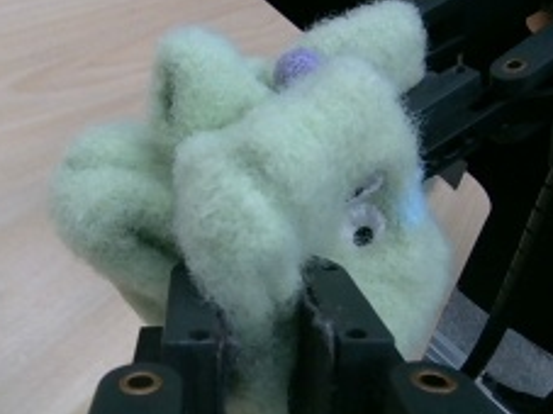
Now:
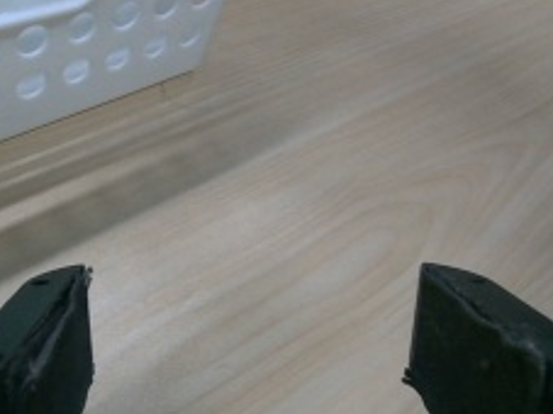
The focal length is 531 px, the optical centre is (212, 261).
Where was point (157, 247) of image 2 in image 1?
out of view
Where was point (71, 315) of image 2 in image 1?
on the gripper
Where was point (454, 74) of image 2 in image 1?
hidden
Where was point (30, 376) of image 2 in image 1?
on the gripper
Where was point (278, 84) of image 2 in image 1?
out of view
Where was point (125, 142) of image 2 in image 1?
out of view
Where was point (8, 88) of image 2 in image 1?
out of view
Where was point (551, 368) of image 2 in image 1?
on the gripper
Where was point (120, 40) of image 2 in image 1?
out of view
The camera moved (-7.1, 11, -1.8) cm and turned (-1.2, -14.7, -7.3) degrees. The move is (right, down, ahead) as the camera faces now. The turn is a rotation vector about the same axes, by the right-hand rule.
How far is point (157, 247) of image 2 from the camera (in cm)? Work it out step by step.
Same point in image 1: out of view, so can't triangulate
Estimated depth: about 16.1 cm
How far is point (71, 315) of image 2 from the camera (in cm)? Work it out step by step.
Same point in image 1: it moves with the camera, so can't triangulate
Estimated depth: about 8.7 cm
